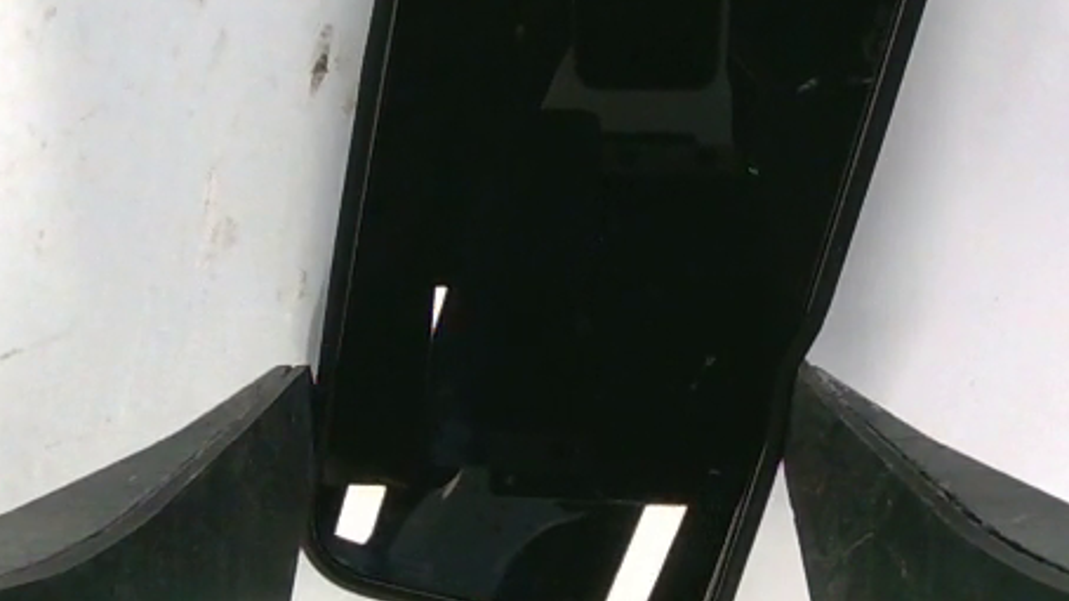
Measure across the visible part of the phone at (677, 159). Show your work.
Real span: about 8.0 cm
Edges: (359, 102), (859, 193)
Apparent span = sqrt((859 - 359)^2 + (193 - 102)^2) = 508 px
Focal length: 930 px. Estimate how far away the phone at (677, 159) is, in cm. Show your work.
Distance = focal length * real span / apparent span = 930 * 8.0 / 508 = 14.6 cm
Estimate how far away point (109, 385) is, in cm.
15.8
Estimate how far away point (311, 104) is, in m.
0.15
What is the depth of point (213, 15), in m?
0.14
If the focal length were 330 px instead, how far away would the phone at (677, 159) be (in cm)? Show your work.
Distance = focal length * real span / apparent span = 330 * 8.0 / 508 = 5.2 cm
